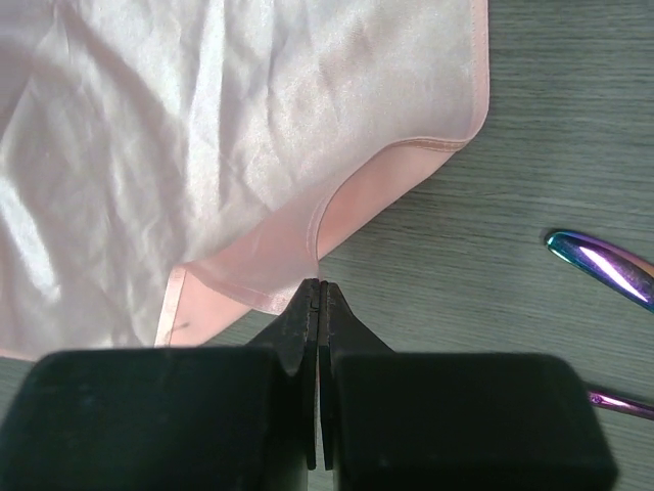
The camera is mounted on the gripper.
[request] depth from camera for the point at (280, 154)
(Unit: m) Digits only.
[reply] 0.217
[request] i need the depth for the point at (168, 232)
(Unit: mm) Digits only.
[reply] 249
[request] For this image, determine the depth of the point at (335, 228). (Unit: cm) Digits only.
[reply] 20.8
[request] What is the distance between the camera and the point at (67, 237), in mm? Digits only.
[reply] 278
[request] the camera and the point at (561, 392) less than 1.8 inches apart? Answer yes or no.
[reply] Yes
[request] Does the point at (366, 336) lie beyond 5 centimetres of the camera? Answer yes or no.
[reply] Yes
